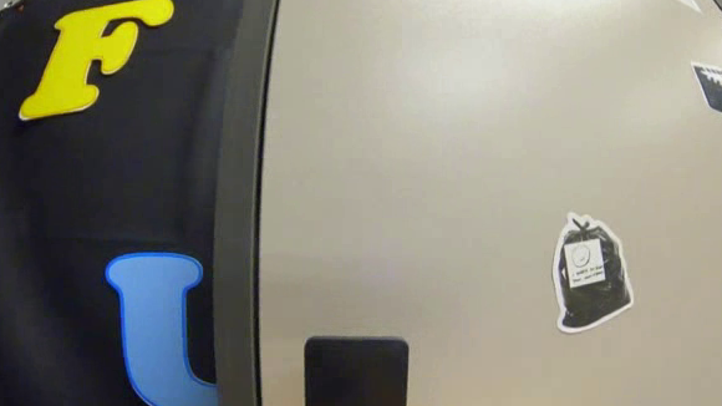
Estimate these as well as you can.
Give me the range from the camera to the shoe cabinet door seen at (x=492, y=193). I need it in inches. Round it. roughly 6 in
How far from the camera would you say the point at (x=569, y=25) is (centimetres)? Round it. roughly 18 cm
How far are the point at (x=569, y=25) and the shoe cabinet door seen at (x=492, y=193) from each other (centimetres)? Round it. roughly 13 cm
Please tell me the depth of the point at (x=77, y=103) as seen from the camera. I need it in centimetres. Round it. roughly 58 cm
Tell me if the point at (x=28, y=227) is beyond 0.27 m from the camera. yes
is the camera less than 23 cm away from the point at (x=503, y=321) yes
